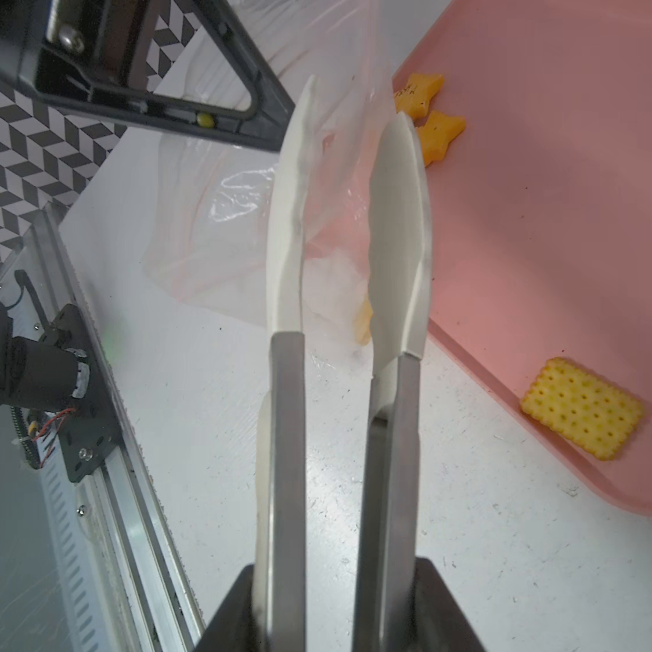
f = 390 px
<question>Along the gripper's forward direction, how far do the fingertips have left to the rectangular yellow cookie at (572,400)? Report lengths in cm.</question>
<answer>Approximately 11cm.</answer>
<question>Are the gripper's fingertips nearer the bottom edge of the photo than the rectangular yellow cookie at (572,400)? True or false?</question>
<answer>True.</answer>
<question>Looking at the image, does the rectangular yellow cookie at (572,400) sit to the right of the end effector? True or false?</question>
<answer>true</answer>
